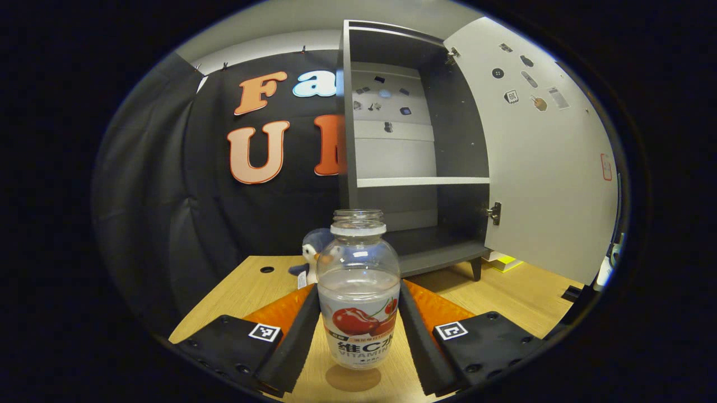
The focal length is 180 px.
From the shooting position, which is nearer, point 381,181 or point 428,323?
point 428,323

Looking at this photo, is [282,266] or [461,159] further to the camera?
[282,266]

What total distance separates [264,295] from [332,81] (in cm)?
109.6

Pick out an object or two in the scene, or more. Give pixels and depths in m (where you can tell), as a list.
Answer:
- penguin plush toy (311, 249): 0.380 m
- clear bottle (358, 302)
- round brown coaster (353, 379)
- wooden table (241, 291): 0.416 m
- dark cabinet (414, 168): 0.616 m

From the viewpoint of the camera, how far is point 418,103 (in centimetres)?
59.9

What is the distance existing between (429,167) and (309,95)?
684 mm

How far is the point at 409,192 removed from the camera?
0.595 meters

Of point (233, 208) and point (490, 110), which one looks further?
point (233, 208)

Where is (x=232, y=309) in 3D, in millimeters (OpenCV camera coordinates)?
(-335, 324, 314)

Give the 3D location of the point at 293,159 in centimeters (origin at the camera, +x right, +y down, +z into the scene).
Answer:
(-27.1, -22.2, 72.0)

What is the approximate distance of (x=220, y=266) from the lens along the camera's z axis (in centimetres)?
69.5

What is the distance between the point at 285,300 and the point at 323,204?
2.181 feet

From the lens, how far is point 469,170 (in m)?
0.447

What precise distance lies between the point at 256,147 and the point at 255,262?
587 millimetres

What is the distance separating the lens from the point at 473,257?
0.349 meters

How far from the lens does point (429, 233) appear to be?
0.545 m

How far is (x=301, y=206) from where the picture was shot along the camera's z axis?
75.3cm

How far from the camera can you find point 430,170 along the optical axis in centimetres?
62.7
